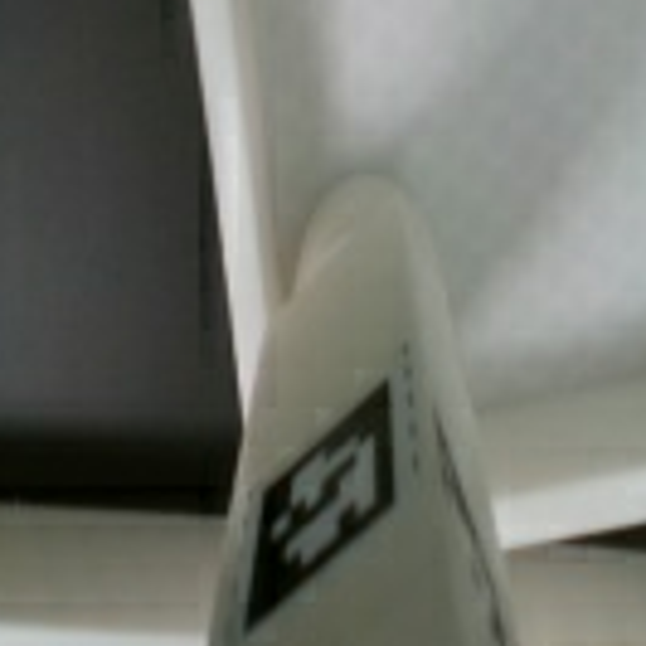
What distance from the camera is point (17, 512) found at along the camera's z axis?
0.183m

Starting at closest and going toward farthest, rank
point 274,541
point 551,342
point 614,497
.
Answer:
1. point 274,541
2. point 614,497
3. point 551,342

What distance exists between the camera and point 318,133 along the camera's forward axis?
0.167 m

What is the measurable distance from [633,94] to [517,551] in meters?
0.065

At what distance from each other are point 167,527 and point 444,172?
8.0 cm

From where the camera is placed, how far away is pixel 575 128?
16.3cm

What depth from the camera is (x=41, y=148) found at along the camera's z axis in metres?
0.172

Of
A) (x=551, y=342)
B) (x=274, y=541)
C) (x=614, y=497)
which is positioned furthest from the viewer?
(x=551, y=342)

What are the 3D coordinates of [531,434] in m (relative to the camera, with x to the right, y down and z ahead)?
(0.047, 0.014, 0.168)

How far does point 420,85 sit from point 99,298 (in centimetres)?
7.7

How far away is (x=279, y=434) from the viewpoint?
94mm

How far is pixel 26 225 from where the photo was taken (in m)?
0.176

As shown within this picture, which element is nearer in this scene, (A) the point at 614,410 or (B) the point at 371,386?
(B) the point at 371,386

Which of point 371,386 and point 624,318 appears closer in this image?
point 371,386

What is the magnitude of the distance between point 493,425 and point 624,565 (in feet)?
0.132

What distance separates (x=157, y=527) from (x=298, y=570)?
0.345ft

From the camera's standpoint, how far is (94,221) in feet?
0.573

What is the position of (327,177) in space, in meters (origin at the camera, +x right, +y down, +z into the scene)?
(0.001, -0.018, 0.168)

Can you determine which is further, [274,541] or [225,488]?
[225,488]

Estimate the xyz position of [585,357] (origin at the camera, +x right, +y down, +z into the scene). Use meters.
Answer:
(0.060, 0.004, 0.173)

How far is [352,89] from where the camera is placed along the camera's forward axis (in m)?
0.164

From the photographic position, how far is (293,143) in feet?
0.549
